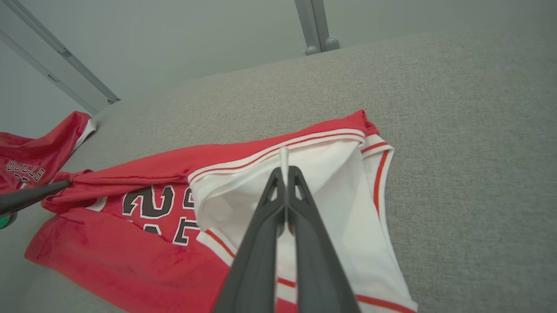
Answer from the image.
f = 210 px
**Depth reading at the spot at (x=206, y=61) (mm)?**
739 millimetres

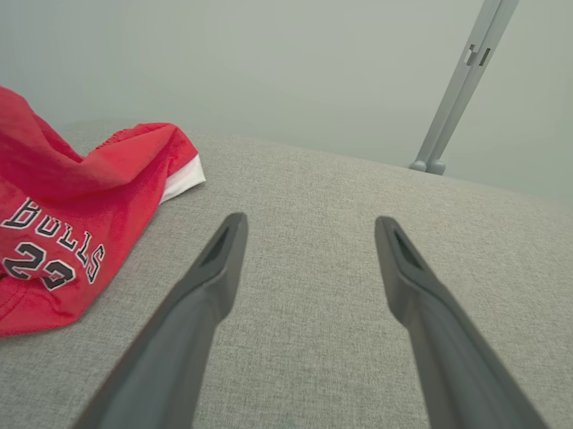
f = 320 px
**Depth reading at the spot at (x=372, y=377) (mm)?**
192 millimetres

